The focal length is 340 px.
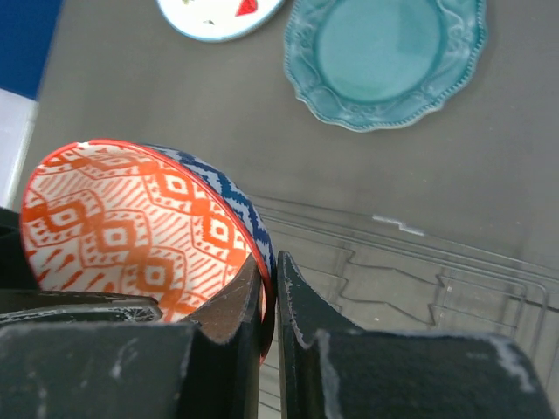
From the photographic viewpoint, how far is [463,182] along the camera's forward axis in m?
0.348

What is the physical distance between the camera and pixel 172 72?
0.463 meters

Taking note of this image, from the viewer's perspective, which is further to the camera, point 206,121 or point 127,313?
point 206,121

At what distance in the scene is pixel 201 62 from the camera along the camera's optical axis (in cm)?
44.9

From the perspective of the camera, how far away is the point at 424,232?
0.359 metres

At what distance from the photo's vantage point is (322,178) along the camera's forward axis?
394 mm

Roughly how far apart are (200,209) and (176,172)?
2.1 centimetres

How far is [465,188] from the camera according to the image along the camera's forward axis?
348 mm

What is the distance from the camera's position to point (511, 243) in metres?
0.334

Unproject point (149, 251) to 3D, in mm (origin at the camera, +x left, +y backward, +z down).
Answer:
(66, -174, 20)

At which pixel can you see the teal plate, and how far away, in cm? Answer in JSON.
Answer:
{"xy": [393, 52], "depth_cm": 36.7}

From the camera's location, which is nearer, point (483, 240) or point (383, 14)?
point (483, 240)

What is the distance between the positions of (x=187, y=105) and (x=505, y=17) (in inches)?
14.63

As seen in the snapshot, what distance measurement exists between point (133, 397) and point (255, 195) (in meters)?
0.391

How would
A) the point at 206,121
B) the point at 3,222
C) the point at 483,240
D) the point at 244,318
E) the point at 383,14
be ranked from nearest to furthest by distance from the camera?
1. the point at 244,318
2. the point at 3,222
3. the point at 483,240
4. the point at 383,14
5. the point at 206,121

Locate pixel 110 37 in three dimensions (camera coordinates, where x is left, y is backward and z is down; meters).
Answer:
(0.249, -0.499, -0.259)

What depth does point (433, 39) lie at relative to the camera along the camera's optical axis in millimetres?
354

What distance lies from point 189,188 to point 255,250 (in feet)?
0.188
